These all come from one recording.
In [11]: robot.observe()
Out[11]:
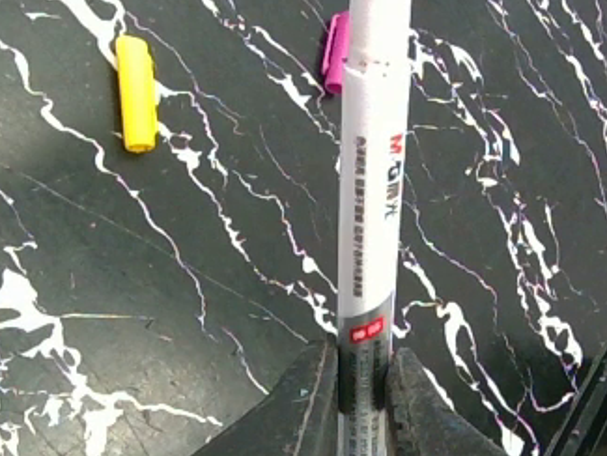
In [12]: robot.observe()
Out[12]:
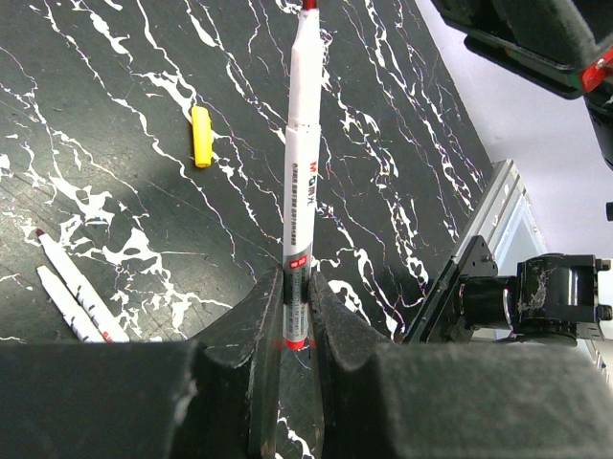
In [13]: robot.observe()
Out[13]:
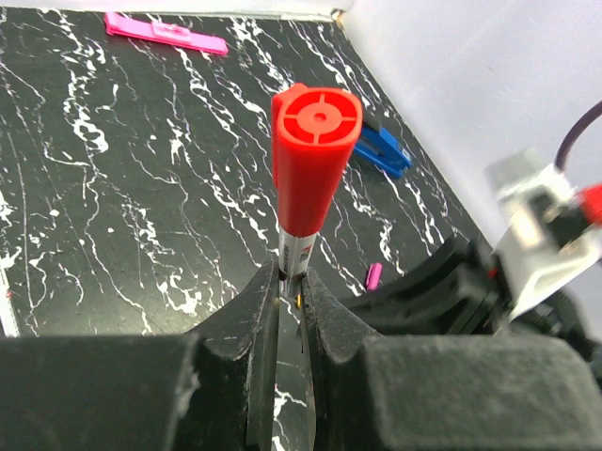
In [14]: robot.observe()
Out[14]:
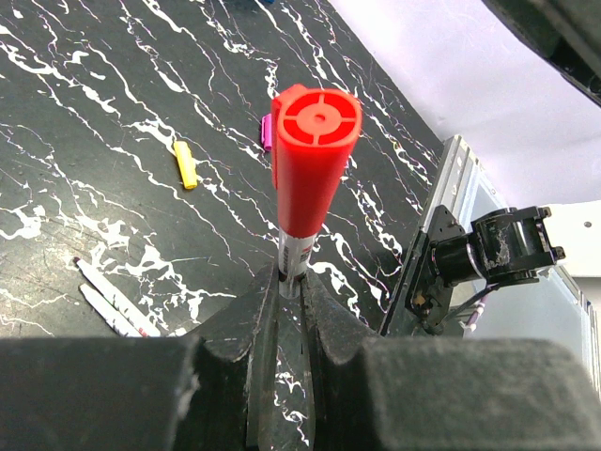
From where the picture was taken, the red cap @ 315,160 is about 6cm away.
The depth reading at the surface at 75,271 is 26cm.
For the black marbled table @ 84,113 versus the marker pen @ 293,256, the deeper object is the black marbled table.
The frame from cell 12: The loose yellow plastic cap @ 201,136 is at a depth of 27cm.
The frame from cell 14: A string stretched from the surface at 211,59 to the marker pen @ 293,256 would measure 34cm.
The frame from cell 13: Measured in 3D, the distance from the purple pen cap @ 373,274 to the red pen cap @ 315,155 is 43cm.
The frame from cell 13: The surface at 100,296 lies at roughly 32cm from the camera.
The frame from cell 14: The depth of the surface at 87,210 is 27cm.
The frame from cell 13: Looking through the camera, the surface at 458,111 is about 68cm away.
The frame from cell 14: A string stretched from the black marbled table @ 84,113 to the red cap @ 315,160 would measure 30cm.
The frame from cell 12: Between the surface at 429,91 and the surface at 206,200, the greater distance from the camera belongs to the surface at 429,91.
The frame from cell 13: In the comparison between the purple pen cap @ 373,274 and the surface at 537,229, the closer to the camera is the surface at 537,229.
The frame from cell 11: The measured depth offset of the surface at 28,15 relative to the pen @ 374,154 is 16cm.
